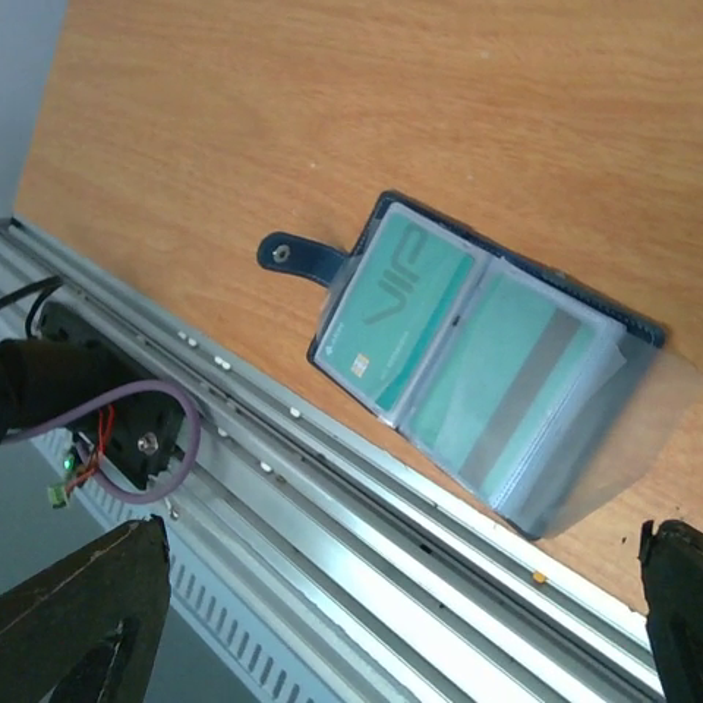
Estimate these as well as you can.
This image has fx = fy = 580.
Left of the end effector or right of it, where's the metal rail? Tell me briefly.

Left, that's it.

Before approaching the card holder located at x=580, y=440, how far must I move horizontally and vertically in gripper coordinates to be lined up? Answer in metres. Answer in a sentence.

Move 0.070 meters to the right and 0.061 meters down.

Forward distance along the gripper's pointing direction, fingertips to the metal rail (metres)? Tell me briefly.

Around 0.176 meters to go.

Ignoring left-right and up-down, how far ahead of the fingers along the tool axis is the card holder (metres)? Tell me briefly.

Estimated 0.119 meters.

